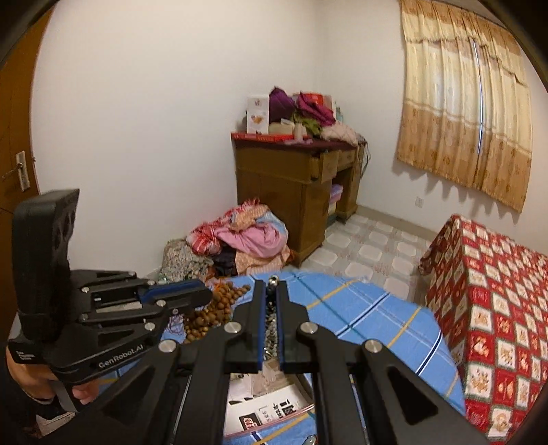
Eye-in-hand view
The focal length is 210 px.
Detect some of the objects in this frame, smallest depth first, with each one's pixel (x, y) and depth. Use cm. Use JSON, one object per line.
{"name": "wooden desk", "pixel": [295, 181], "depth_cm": 115.1}
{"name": "white box", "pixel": [258, 116], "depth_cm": 115.4}
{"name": "purple cloth", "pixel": [281, 105], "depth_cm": 115.6}
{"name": "purple cloth", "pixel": [260, 240], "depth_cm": 119.2}
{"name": "pile of clothes", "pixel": [248, 239], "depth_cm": 119.7}
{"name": "red flat box", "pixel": [235, 135], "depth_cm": 124.5}
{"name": "purple cloth", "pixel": [308, 108], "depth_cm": 125.6}

